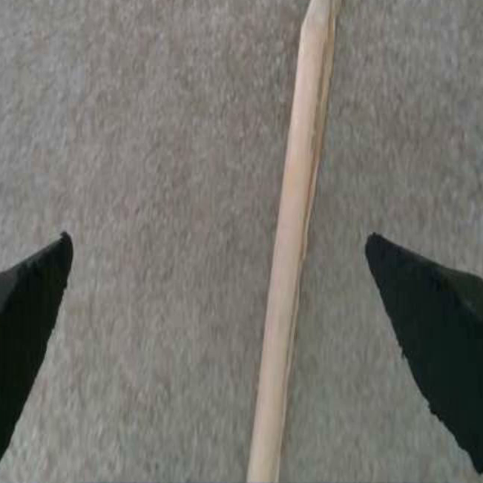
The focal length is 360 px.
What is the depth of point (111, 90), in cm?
23.6
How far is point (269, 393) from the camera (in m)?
0.199
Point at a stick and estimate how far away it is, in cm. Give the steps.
Pixel: (314, 70)
Opposite edges: (277, 231), (305, 235)
Size in pixels = sqrt((305 - 277)^2 + (235 - 231)^2) = 28 px
Actual size ≈ 1.6 cm
Depth = focal length * actual size / size in pixels = 360 * 1.6 / 28 = 20.6 cm
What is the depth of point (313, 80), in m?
0.195
